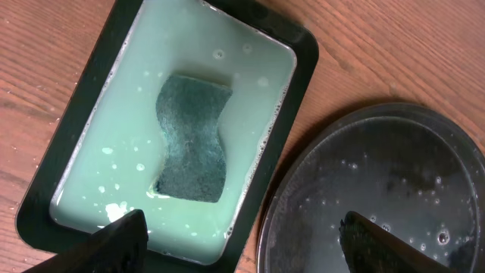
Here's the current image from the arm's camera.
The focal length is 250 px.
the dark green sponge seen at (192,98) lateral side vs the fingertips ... left
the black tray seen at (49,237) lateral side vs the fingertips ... left
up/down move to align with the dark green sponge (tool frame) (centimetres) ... 0.4 up
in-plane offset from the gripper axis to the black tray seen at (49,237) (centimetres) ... 16.7 left, 9.8 down
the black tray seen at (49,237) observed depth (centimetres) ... 21.0
